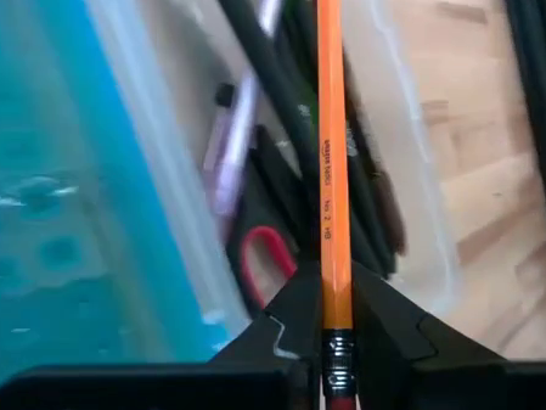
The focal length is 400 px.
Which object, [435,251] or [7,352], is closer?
[7,352]

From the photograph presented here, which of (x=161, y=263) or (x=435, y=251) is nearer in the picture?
(x=161, y=263)

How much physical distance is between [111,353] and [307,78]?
138 mm

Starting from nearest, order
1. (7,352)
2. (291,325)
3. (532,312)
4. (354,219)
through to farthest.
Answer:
1. (291,325)
2. (7,352)
3. (354,219)
4. (532,312)

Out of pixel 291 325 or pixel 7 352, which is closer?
pixel 291 325

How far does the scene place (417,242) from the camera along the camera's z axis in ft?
0.774

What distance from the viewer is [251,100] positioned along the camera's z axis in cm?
16.3

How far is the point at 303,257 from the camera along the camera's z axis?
0.175 m

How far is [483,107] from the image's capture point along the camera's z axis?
0.322 m

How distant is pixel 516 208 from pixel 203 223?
0.307m

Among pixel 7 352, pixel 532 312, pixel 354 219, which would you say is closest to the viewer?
pixel 7 352

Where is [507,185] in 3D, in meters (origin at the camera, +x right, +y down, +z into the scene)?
(0.205, -0.017, 0.330)

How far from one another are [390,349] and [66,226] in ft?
0.381

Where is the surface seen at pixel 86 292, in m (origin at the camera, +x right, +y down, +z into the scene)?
(-0.063, 0.030, 0.137)

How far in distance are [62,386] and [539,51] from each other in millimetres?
456

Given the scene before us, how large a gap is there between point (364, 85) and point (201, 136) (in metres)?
0.099

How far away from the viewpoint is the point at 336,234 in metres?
0.088

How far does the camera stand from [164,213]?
139mm

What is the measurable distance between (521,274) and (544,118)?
0.507 ft

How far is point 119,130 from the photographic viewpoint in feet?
0.451

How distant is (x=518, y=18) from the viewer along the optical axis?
0.364 m

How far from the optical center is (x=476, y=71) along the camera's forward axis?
32.2 centimetres

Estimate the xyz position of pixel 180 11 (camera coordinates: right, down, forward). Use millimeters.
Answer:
(-40, -85, 175)
